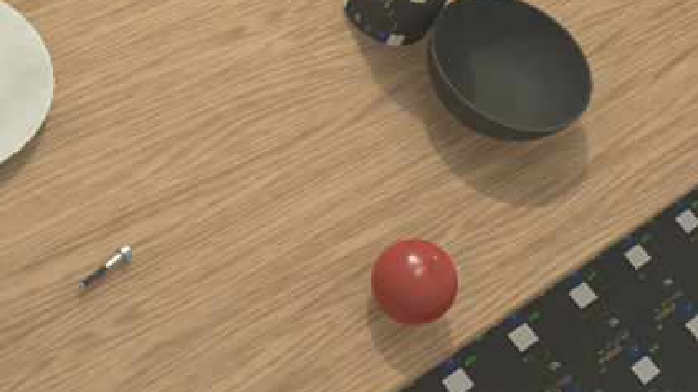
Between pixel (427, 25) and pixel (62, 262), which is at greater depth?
Pixel (427, 25) sits farther back.
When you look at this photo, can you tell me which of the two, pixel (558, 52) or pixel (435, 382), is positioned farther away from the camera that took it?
It would be pixel (435, 382).
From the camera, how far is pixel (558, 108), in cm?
Close to 81.9 centimeters.
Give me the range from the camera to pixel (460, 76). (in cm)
About 83.1 centimeters.
